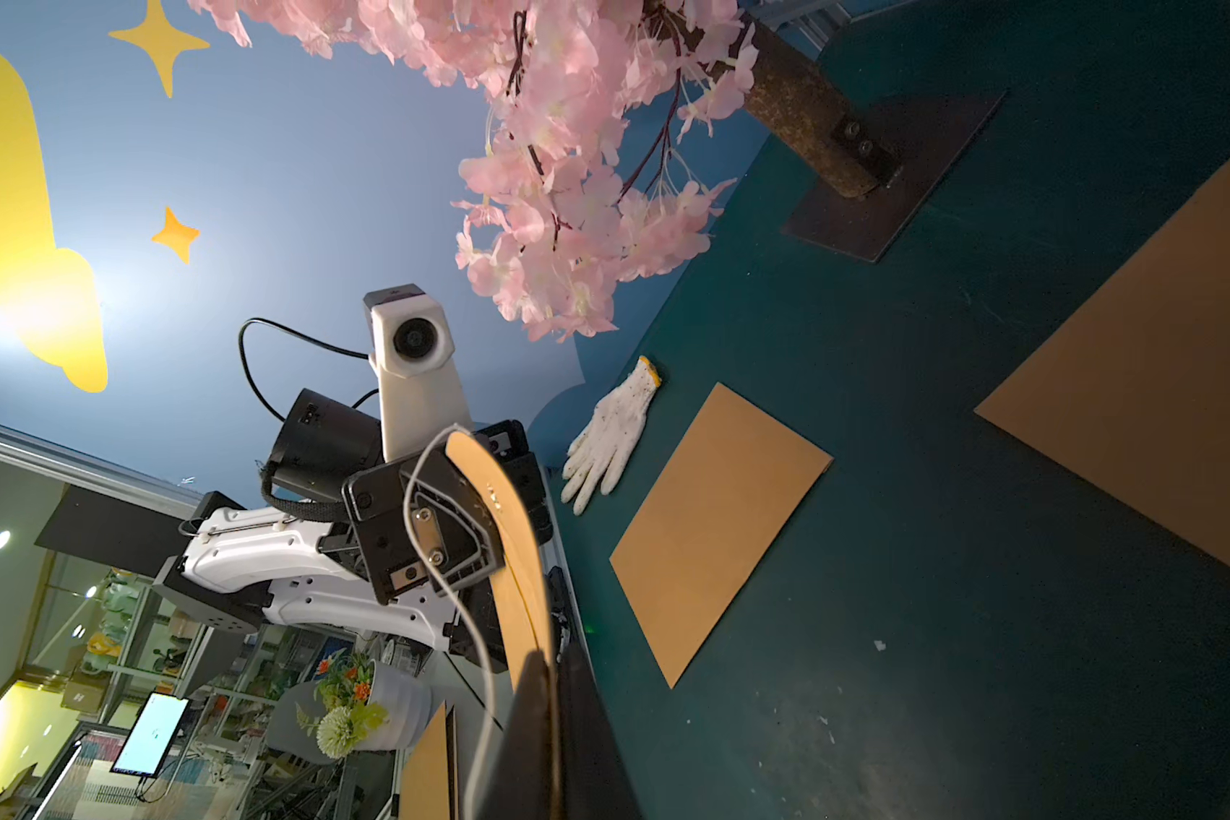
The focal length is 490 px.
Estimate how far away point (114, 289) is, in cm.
66.0
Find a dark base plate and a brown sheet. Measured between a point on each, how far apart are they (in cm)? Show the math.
Dark base plate: pixel (928, 128), depth ≈ 43.3 cm
Brown sheet: pixel (740, 474), depth ≈ 46.8 cm
Difference across the image ≈ 32.9 cm
Depth difference = 46.8 - 43.3 = 3.5 cm
Straight-line distance = √(difference across the image² + depth difference²) = √(32.9² + 3.5²) = 33.1 cm
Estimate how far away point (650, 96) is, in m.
0.358
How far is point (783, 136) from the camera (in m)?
0.443
